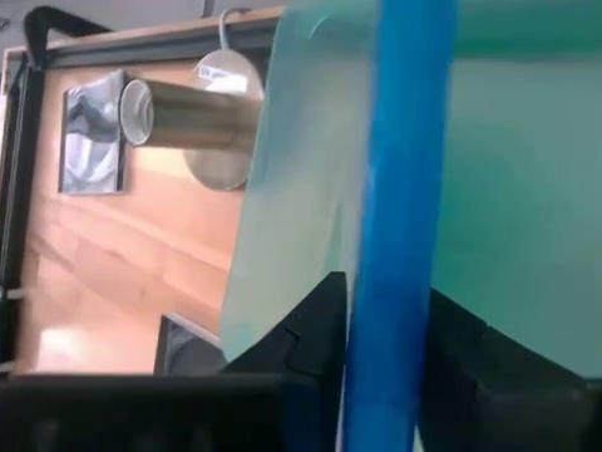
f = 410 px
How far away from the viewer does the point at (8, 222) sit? Around 0.602 meters.
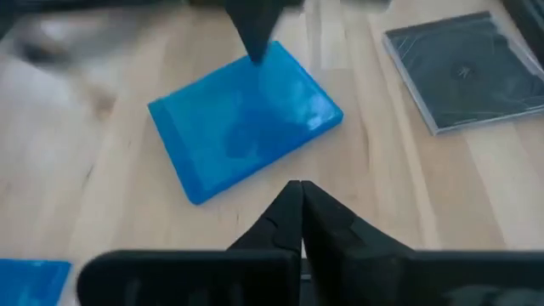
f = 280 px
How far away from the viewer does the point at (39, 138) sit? Around 0.311 meters.
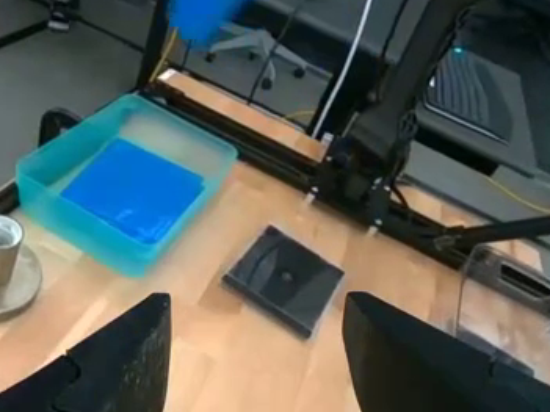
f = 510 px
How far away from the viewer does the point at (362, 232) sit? Around 0.806 meters.
